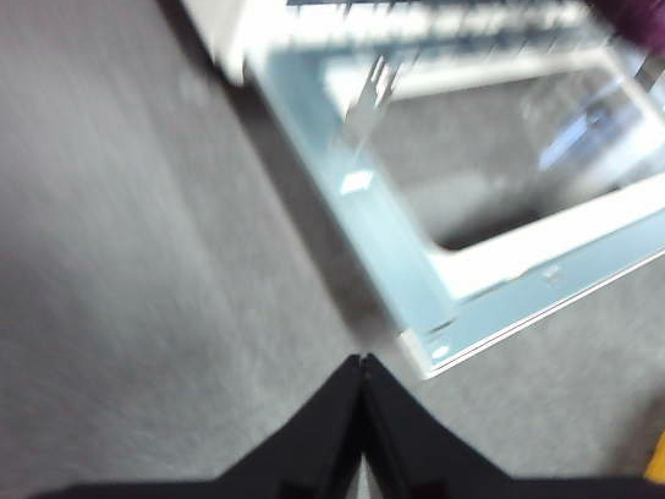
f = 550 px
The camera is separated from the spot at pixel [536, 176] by 35 centimeters.
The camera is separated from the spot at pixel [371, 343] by 25 centimeters.
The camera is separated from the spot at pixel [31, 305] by 21 centimeters.
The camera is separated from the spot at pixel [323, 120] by 24 centimeters.
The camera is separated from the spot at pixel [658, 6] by 27 centimeters.
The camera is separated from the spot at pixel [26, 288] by 21 centimeters.
